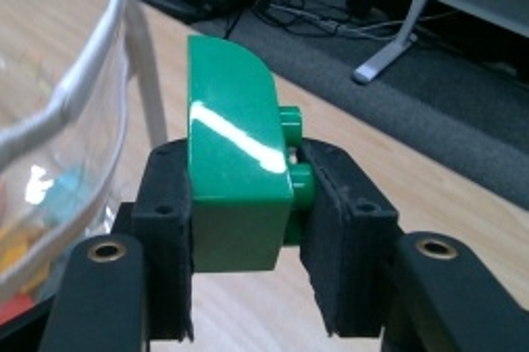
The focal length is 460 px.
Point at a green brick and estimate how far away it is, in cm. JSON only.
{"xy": [234, 165], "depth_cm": 8.8}
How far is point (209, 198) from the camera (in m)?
0.083
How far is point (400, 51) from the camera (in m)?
1.788
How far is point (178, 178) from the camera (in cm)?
8.3
